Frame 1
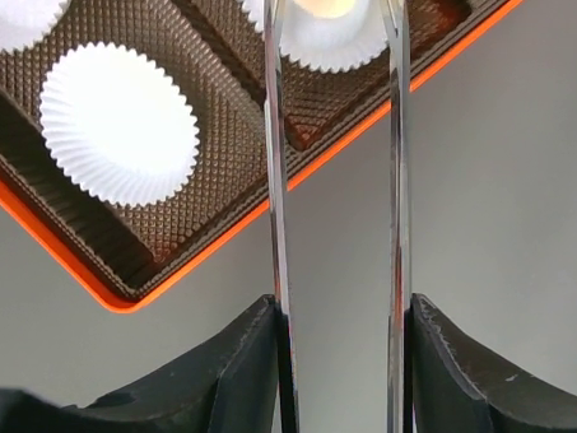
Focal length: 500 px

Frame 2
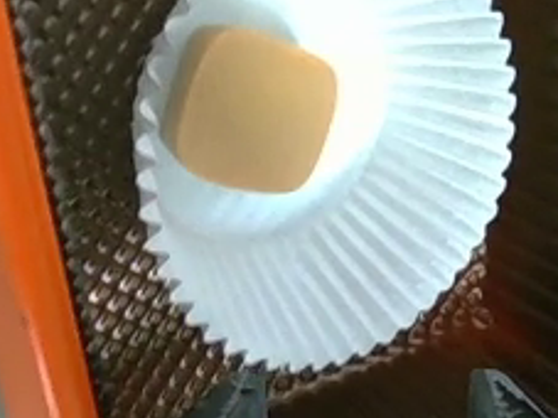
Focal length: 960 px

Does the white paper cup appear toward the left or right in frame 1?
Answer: left
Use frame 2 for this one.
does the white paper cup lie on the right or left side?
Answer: right
